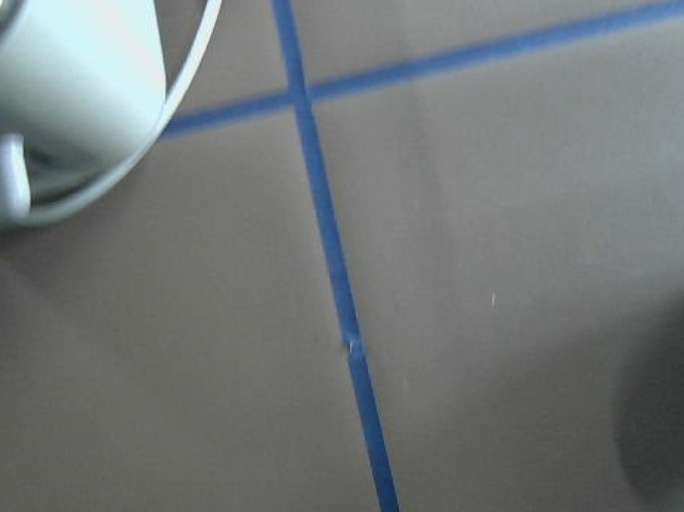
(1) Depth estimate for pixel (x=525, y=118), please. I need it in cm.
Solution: Pixel (x=525, y=118) sits about 36 cm away.
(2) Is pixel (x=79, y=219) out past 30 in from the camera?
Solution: nope
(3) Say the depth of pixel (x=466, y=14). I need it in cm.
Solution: I'd estimate 37 cm.
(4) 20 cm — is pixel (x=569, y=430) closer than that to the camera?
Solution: nope
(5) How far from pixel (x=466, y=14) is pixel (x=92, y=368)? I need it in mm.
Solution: Roughly 268 mm in a straight line.
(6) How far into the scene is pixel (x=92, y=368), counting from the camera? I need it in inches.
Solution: About 14 in.
